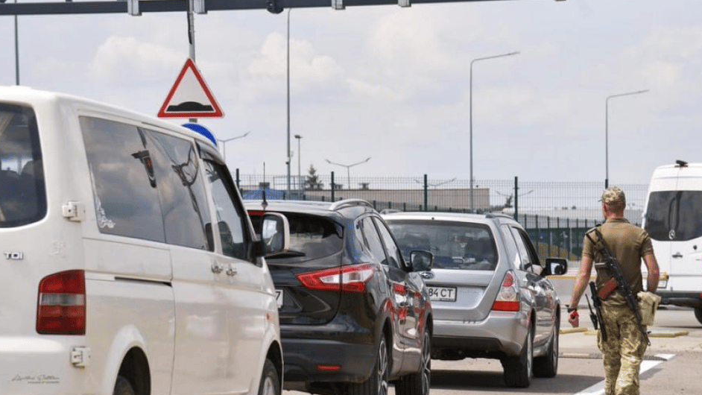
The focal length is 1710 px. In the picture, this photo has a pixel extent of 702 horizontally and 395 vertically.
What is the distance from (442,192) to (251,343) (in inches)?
1170

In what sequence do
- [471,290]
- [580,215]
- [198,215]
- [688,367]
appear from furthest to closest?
[580,215], [688,367], [471,290], [198,215]

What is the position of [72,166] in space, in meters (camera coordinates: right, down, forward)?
(-1.19, -0.13, 7.30)

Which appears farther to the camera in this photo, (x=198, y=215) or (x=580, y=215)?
(x=580, y=215)

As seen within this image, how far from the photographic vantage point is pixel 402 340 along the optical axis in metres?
13.5

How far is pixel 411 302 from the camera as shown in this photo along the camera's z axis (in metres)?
13.9

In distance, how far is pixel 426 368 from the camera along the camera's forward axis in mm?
14630

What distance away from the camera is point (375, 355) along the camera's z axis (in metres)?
12.3

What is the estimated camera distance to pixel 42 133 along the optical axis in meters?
7.27

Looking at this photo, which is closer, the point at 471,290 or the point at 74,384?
the point at 74,384

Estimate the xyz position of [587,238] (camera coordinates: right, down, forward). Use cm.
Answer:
(188, 33, 1353)

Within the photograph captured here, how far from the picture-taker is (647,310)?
13284 mm

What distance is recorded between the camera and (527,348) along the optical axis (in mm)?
16876

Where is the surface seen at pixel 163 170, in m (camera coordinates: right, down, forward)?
(-0.95, -0.14, 8.63)

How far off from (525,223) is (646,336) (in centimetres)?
3206

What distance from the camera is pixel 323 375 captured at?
12212 mm

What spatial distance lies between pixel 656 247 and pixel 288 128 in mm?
28979

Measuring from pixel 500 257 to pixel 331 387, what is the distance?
13.5 feet

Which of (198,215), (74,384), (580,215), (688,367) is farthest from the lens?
(580,215)

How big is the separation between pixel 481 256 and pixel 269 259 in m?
4.61

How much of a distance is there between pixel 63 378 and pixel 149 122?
186 cm

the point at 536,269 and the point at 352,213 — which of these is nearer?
the point at 352,213

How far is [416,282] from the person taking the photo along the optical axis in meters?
14.4
